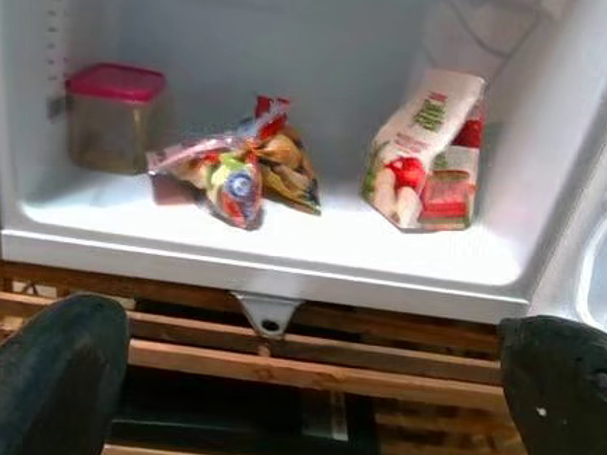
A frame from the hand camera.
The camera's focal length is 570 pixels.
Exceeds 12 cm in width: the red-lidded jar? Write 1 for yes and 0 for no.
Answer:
0
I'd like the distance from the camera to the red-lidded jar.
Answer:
44 cm
